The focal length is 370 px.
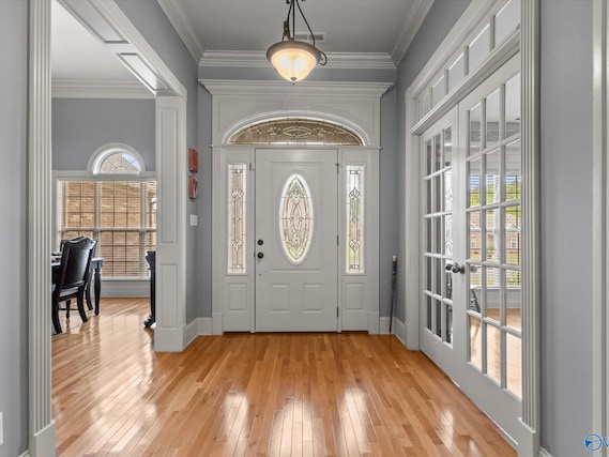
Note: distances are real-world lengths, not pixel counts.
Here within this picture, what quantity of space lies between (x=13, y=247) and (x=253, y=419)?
1.62 metres

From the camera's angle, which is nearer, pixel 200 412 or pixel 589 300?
pixel 589 300

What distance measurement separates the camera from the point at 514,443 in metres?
2.01

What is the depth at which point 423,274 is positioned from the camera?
12.1 ft

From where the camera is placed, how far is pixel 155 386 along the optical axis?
2842 mm

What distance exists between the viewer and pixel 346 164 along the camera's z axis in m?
4.36

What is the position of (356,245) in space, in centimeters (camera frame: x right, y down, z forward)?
(62, 20, 438)

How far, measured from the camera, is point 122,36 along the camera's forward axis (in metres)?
2.55

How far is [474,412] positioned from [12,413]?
2.51 metres

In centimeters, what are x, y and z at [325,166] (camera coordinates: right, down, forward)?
(25, -72, 434)

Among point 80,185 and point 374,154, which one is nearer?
point 374,154

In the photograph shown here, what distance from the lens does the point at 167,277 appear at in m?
3.70

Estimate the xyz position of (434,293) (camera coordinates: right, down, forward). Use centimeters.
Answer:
(118, 59, 338)

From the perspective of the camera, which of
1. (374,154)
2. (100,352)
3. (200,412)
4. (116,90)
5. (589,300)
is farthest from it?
(116,90)

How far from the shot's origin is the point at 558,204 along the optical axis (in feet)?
5.28

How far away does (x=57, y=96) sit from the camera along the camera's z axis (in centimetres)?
604

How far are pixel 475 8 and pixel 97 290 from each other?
5.51 metres

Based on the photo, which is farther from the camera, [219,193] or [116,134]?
[116,134]

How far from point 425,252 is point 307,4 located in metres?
2.55

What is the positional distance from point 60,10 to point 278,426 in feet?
14.3

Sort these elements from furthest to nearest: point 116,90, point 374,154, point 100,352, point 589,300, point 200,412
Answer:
point 116,90
point 374,154
point 100,352
point 200,412
point 589,300

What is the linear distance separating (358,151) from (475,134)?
187 cm

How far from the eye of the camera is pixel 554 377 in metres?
1.65
